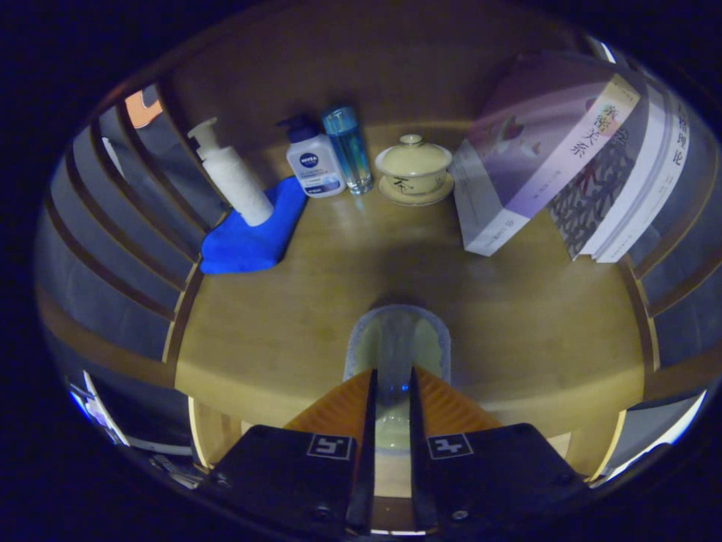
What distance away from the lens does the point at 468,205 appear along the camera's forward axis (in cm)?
20.3

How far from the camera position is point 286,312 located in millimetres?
225

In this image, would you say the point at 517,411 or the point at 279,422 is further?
the point at 279,422

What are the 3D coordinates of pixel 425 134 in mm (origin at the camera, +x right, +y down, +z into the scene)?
(68, -184, 233)

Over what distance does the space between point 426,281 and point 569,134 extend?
0.18 meters

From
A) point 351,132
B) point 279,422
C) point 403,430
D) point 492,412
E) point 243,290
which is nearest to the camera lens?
point 403,430

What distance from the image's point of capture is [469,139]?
211 millimetres

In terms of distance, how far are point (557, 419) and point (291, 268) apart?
302 millimetres

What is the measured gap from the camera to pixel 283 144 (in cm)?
26.6

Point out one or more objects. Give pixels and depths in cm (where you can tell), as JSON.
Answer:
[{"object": "saucer", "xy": [418, 200], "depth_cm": 25.2}, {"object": "clear blue tumbler", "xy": [350, 150]}, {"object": "white pump bottle", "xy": [232, 177], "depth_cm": 23.4}, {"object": "translucent pale plastic container", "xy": [398, 339]}, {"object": "dark blue cap", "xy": [304, 129], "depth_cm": 22.0}, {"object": "folded blue cloth", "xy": [250, 237], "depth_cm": 27.3}]

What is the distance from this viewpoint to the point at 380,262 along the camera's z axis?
0.23 metres

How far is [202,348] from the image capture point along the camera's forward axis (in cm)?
22.6

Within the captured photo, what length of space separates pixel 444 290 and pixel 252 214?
0.828ft

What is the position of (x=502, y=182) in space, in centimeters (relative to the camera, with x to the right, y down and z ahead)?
(10.4, -7.9, 15.0)

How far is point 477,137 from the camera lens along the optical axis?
19.3cm

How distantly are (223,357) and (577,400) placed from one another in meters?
0.33

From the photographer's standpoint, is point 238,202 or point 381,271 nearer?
point 381,271

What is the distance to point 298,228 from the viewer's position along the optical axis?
294 mm
